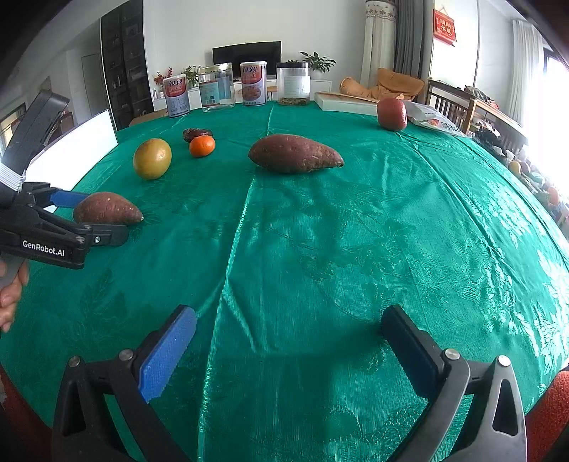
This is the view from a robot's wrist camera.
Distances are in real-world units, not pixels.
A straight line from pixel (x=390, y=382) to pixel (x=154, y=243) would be 182 mm long.
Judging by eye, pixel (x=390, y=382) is 85 mm from the camera.
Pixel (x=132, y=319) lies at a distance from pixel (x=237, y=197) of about 131 mm.
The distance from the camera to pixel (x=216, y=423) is 72 mm.
